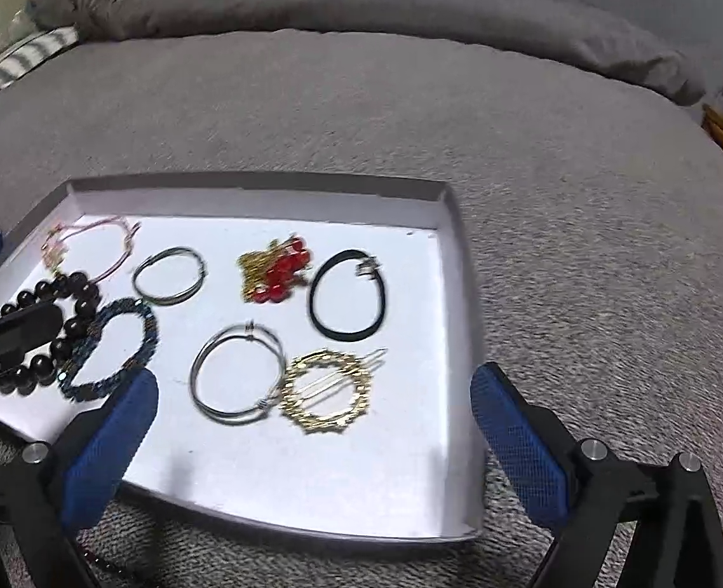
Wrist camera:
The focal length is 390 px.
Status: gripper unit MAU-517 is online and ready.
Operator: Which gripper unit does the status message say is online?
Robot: MAU-517
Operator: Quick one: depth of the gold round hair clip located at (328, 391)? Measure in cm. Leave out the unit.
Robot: 16.9
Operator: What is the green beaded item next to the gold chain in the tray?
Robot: The beads bunched up with the gold-coloured piece are red, not green.
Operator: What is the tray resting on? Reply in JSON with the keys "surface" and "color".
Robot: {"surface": "fabric", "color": "gray"}
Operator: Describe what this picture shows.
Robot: A shallow white box holding bracelets, a gold round hair clip and other small accessories sits on gray fabric, with a gripper's blue-padded fingers in the foreground.
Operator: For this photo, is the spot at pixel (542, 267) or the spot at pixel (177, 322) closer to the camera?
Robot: spot at pixel (177, 322)
